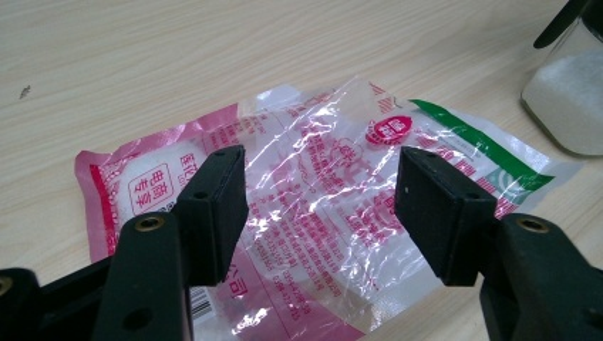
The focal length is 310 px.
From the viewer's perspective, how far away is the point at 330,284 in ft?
0.467

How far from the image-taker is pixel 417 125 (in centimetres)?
18.1

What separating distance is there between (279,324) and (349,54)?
0.227m

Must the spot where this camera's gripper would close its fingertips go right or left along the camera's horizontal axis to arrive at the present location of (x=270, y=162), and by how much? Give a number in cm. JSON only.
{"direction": "left", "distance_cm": 2.7}

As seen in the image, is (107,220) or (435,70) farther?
(435,70)

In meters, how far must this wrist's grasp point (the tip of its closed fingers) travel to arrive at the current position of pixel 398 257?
0.061

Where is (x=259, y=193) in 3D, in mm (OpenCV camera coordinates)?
(-22, 12, 163)

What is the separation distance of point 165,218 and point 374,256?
0.339ft

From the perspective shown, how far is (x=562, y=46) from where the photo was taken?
21.1cm

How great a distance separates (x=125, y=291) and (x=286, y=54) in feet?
0.835

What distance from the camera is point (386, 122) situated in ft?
0.611

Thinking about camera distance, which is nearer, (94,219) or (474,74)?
(94,219)

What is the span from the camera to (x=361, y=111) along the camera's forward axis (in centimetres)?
18.8

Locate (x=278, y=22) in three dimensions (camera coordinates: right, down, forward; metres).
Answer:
(-0.023, -0.148, 0.306)

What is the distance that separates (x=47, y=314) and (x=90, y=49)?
0.961ft

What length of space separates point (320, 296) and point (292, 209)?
4.4cm

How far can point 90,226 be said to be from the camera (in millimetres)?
162

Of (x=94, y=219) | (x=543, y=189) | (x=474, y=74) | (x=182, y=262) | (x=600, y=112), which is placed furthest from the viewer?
(x=474, y=74)

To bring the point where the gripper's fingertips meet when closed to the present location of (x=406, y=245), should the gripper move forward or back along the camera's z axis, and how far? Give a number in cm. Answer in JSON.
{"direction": "forward", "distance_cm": 3.4}

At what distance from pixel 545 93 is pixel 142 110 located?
0.959 ft

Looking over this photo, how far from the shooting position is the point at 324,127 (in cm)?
18.6

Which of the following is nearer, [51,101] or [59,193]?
[59,193]

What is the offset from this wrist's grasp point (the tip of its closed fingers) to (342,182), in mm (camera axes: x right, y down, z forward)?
(12, 4, 56)

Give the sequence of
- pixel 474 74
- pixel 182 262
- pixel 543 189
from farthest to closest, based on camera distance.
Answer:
1. pixel 474 74
2. pixel 543 189
3. pixel 182 262

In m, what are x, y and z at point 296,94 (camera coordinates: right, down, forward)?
(-0.003, -0.051, 0.205)

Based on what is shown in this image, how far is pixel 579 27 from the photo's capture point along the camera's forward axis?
194 millimetres

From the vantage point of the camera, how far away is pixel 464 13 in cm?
32.0
